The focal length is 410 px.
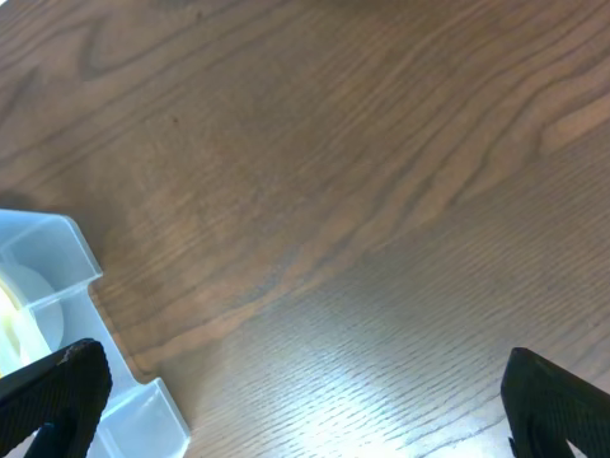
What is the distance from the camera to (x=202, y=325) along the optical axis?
350 mm

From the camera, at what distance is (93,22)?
13.52 inches

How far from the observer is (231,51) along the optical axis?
1.082 feet

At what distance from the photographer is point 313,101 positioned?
32.4cm

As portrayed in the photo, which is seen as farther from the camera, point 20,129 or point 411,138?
point 20,129

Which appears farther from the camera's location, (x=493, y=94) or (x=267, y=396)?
(x=267, y=396)

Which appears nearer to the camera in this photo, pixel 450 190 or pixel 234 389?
pixel 450 190

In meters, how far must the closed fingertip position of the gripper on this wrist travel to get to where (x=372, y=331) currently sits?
0.247

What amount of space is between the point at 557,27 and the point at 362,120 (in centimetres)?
15.3

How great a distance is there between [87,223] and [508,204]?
0.348 meters

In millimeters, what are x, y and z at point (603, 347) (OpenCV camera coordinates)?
(223, 89, 308)

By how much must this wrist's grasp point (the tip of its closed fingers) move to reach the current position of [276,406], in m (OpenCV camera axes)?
(-0.023, 0.115, 0.251)

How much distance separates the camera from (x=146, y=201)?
349mm

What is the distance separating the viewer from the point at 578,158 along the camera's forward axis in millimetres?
301

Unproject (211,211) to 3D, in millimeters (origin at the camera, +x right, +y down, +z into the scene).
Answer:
(-78, -14, 342)

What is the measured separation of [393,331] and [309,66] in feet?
0.718

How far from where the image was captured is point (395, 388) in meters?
0.332

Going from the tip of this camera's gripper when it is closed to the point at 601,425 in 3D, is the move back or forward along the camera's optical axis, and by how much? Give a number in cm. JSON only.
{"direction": "back", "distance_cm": 3.2}

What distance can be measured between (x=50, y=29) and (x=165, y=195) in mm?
176

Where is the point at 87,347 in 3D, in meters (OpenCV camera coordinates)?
(-0.049, 0.027, 0.091)

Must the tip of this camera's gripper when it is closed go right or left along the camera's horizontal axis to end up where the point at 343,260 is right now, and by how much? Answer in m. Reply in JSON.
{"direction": "right", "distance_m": 0.032}

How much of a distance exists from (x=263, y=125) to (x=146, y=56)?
11.6cm

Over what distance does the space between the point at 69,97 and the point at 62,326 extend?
0.659 ft

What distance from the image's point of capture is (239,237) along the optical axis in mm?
340

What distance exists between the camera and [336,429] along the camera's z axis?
0.341 meters
